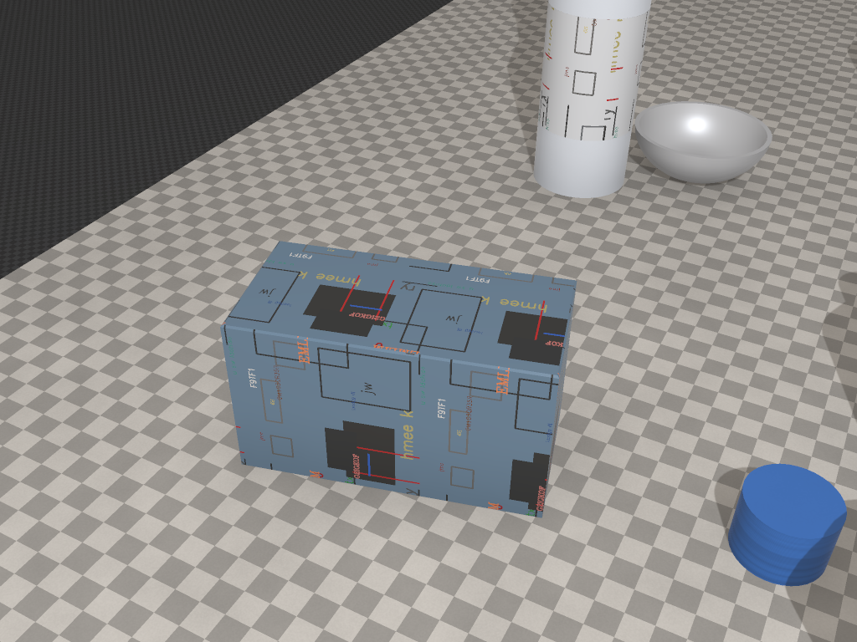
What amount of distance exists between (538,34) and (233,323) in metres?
0.571

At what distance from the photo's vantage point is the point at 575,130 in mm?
567

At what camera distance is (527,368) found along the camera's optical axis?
0.336 metres

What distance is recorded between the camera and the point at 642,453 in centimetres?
40.8

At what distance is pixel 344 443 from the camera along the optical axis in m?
0.377

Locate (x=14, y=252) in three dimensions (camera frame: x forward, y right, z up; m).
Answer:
(1.671, -0.748, 0.125)

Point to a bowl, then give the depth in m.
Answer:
(701, 139), 0.643 m

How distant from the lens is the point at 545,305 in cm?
36.7

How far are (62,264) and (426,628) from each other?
1.035 ft

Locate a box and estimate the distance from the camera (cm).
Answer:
[401,374], 34.8 cm

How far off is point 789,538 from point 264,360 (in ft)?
0.679

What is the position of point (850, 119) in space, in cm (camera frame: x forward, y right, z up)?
(69.4, 31.7, 15.2)

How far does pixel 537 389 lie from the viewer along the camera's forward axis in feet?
1.107

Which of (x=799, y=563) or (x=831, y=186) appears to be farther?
(x=831, y=186)

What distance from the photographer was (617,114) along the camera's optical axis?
1.845 ft

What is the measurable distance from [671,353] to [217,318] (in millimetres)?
235

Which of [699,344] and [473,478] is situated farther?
[699,344]

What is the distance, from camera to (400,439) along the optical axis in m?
0.369
